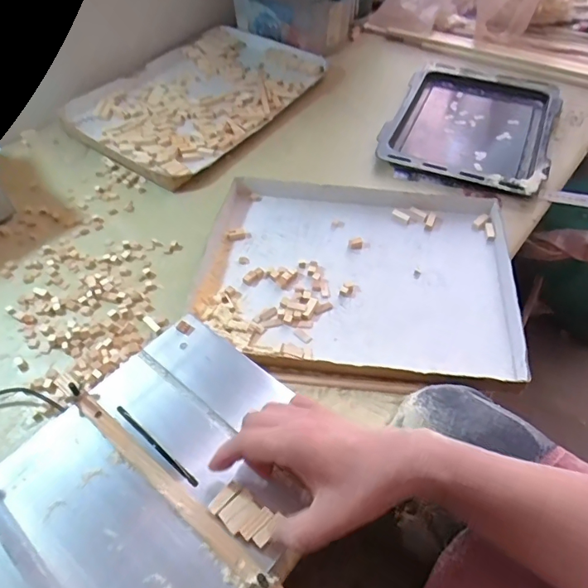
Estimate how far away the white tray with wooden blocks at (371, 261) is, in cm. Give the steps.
Opposite edges: (189, 302), (525, 330)
Actual span ≈ 45.1 cm
Apparent span = √((525 - 189)² + (330 - 302)²) = 337 px
Focal length ≈ 470 px
Depth = focal length × actual span / apparent span = 470 × 45.1 / 337 = 62.9 cm
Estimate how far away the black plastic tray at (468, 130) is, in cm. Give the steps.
Opposite edges: (378, 134), (550, 168)
Actual span ≈ 32.0 cm
Apparent span = √((550 - 378)² + (168 - 134)²) = 175 px
Depth = focal length × actual span / apparent span = 470 × 32.0 / 175 = 85.9 cm
